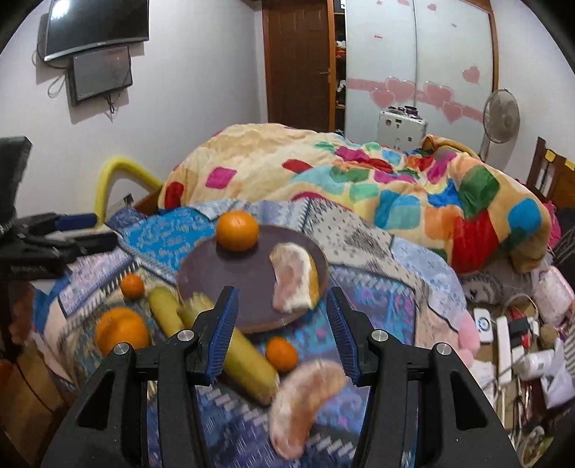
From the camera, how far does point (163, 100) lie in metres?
1.208

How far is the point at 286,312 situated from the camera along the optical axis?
230mm

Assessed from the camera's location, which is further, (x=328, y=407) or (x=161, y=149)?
(x=161, y=149)

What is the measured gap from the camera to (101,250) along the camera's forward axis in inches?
5.46

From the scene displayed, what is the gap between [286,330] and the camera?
0.749 ft

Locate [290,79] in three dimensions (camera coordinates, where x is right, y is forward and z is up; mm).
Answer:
(47, 2224, 1831)

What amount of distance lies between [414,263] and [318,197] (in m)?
0.258

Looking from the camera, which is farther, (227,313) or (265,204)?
(265,204)

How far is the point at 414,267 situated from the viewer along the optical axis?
423 millimetres

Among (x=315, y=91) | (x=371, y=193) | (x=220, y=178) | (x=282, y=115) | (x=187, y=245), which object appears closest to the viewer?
(x=187, y=245)

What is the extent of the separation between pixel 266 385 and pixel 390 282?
7.96 inches

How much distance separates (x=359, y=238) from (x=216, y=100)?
2.012m

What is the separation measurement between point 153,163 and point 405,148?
178.4cm

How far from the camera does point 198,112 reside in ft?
5.226

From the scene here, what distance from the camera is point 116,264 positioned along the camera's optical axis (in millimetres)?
311

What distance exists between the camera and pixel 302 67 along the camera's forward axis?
2077 mm

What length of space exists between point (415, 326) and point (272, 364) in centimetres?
17.3

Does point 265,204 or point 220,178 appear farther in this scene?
point 220,178

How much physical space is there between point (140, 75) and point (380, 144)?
5.815ft

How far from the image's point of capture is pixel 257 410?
15.5cm

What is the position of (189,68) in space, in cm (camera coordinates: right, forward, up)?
(-76.4, 130.6, 132.5)

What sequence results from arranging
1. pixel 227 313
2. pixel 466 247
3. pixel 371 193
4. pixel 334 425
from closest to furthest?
pixel 227 313, pixel 334 425, pixel 466 247, pixel 371 193

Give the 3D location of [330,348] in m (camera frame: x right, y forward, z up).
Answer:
(0.046, 0.209, -0.119)
